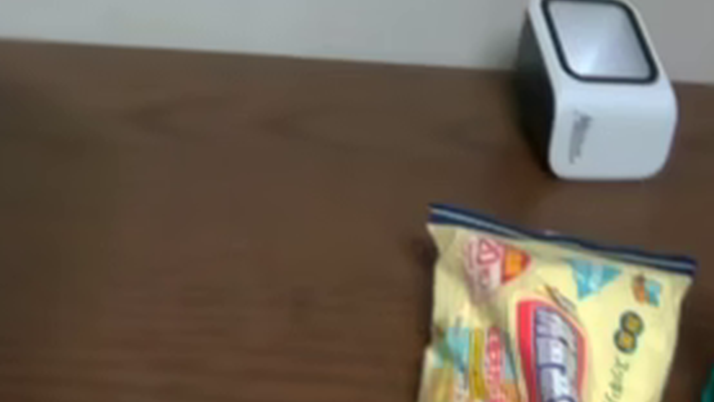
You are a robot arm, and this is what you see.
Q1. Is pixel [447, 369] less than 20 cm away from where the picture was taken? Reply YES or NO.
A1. NO.

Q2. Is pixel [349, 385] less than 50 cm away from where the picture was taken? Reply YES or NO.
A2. YES.

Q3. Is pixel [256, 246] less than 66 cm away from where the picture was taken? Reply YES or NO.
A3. YES.

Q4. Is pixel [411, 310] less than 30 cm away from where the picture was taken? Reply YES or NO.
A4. NO.

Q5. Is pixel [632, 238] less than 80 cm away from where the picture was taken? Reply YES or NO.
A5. YES.

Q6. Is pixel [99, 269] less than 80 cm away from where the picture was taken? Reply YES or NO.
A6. YES.

